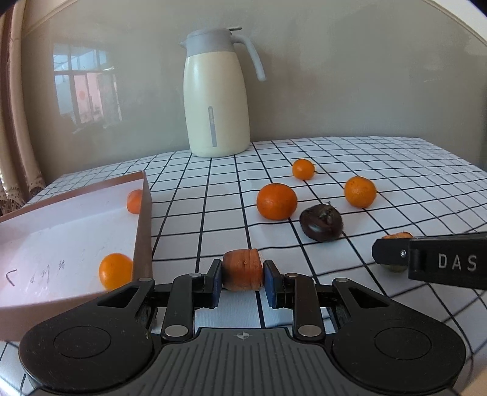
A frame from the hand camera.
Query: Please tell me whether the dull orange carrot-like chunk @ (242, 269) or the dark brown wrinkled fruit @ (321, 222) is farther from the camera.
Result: The dark brown wrinkled fruit is farther.
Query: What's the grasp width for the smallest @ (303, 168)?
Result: Around 3.4 centimeters across.
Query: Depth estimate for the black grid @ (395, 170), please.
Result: Around 33.6 centimeters.
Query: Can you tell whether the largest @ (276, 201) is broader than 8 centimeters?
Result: nope
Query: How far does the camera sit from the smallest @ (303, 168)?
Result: It's roughly 31.1 centimeters from the lens.
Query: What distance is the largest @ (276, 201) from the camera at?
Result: Looks like 22.3 centimeters.
